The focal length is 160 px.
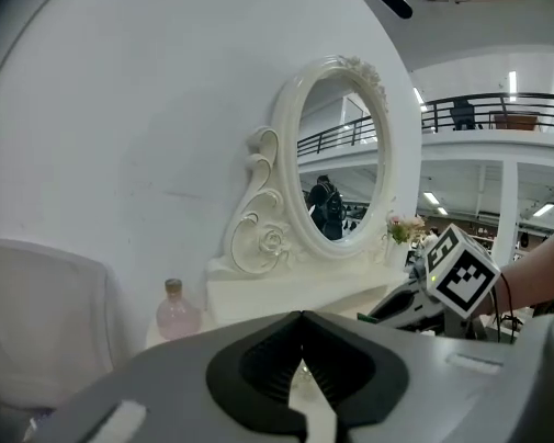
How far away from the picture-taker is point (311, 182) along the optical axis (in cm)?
45.3

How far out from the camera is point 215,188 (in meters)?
0.342

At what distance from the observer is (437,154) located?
1964 millimetres

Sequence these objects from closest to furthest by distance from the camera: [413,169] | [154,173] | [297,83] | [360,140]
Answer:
[154,173] < [297,83] < [360,140] < [413,169]

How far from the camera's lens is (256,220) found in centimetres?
35.0

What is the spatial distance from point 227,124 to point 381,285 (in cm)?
59.9

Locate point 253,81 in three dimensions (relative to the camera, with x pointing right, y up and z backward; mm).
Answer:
(-65, 334, -339)

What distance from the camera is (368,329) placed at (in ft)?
0.222

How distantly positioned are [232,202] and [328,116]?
0.386m

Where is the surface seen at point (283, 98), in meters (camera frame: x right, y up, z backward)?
(0.008, 0.293, -0.348)

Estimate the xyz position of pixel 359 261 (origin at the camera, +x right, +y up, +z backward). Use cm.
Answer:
(29.8, -14.6, -54.5)

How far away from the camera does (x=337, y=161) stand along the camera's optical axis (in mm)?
505

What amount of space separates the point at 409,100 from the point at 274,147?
110.0cm

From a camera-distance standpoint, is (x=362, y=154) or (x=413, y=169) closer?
(x=362, y=154)

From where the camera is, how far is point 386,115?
508mm

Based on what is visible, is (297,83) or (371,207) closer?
(297,83)

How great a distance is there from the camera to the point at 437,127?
6.552 feet

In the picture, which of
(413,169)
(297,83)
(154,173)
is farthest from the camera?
(413,169)

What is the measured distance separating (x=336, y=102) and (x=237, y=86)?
1.026 ft

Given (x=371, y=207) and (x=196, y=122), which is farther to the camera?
(x=371, y=207)

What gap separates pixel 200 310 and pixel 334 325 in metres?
0.358

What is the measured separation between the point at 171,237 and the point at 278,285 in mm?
245

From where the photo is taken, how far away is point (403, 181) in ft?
2.279
